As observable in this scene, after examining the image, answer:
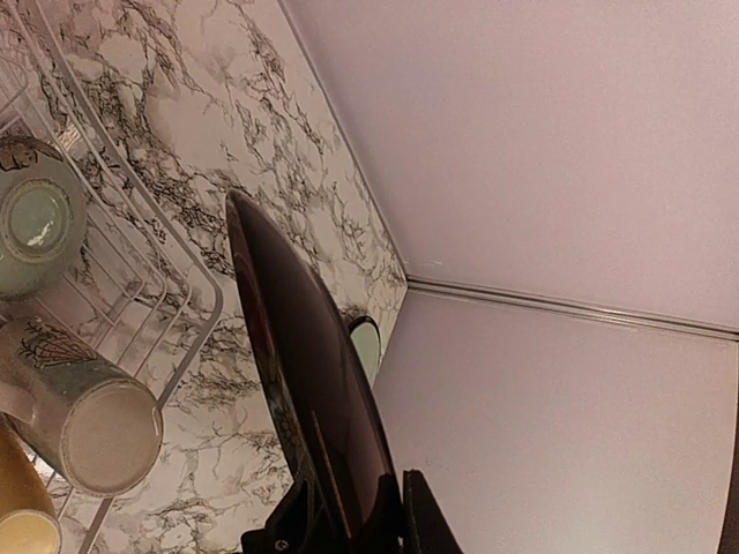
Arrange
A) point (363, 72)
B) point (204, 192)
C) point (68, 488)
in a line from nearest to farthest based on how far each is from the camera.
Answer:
1. point (68, 488)
2. point (204, 192)
3. point (363, 72)

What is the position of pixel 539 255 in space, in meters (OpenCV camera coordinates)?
(0.351, -0.063, 0.792)

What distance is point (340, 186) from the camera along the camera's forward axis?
0.655 m

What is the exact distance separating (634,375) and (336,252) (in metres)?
0.752

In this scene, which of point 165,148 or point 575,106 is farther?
point 575,106

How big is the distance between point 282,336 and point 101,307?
0.328 meters

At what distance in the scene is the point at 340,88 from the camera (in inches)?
22.45

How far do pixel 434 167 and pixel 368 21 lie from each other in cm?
29.1

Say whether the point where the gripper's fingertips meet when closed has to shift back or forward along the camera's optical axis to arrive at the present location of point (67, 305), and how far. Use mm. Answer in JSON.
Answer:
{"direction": "forward", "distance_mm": 172}

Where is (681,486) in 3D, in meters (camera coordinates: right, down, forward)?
(0.690, 0.457, 0.614)

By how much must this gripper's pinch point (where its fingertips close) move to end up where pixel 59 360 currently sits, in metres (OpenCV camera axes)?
(-0.187, -0.009, 0.080)

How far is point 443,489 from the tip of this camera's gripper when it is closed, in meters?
0.817

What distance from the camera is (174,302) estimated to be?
381mm

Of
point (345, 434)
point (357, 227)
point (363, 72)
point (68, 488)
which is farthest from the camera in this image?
point (357, 227)

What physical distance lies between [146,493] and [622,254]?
88.9 cm

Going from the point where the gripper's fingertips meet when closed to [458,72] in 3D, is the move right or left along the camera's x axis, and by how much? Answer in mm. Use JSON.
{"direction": "right", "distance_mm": 113}

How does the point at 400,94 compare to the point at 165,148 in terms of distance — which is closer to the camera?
the point at 165,148

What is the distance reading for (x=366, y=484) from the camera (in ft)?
0.236

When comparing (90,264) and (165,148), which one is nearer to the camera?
(90,264)

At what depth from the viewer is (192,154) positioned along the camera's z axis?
0.370 meters

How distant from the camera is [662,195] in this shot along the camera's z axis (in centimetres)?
52.1

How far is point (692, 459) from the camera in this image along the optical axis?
0.633m

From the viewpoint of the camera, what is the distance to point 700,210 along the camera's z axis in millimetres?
505

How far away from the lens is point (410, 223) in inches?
33.20

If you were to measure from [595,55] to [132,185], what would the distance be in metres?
0.547

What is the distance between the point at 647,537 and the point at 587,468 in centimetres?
23.1

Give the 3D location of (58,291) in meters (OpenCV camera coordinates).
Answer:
(-0.272, 0.006, 0.256)
